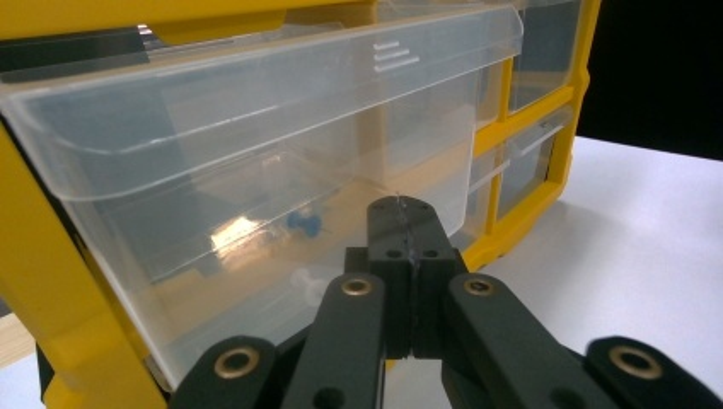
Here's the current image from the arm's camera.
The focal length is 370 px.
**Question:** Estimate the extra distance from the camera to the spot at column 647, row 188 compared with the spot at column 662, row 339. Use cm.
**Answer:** 15.6 cm.

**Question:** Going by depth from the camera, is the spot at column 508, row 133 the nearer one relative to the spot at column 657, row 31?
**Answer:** Yes.

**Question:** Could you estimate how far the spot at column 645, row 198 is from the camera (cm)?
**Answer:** 37.5 cm.

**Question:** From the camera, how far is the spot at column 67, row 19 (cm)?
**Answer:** 8.0 cm.

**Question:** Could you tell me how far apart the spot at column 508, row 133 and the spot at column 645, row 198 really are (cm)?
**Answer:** 22.7 cm.

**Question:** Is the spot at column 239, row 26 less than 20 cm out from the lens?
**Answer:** Yes.

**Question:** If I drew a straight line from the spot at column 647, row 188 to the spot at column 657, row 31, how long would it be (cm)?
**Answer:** 40.7 cm.

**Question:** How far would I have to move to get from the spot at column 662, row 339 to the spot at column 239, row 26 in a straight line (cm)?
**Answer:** 29.5 cm.

